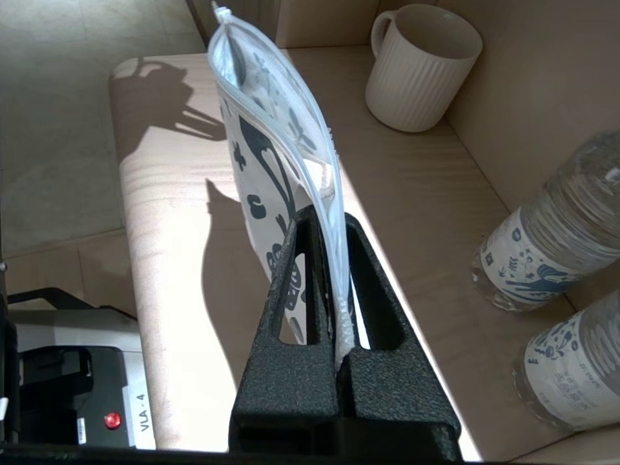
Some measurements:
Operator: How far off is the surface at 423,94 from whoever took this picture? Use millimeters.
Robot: That's 414 mm.
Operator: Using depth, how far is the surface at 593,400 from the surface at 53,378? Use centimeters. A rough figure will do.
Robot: Looks like 82 cm.
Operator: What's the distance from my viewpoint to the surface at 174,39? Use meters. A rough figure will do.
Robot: About 1.68 m from the camera.
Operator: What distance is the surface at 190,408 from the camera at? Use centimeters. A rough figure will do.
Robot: 27 cm, roughly.
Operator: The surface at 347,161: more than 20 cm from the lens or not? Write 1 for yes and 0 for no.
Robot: 1
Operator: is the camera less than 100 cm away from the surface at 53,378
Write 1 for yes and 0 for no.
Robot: 1
